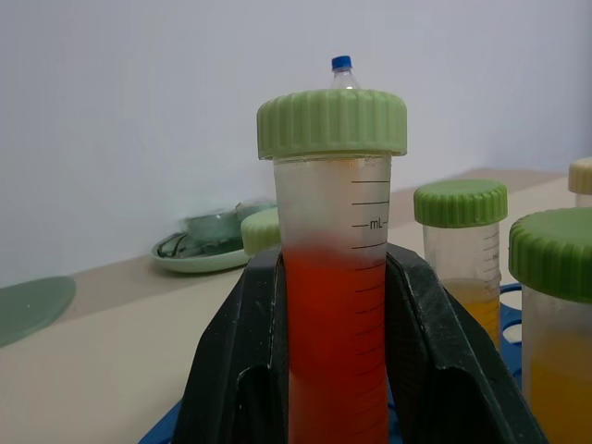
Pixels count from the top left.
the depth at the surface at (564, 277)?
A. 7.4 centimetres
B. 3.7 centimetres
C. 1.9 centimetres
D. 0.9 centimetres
A
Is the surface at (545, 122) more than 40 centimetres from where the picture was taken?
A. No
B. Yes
B
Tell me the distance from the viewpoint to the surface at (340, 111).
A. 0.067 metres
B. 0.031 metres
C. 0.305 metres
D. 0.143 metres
A
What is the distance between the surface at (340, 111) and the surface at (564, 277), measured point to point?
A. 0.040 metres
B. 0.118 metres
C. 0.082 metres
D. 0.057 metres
D
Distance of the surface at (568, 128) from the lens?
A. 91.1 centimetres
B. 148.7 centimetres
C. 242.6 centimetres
A
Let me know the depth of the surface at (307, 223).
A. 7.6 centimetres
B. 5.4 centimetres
A
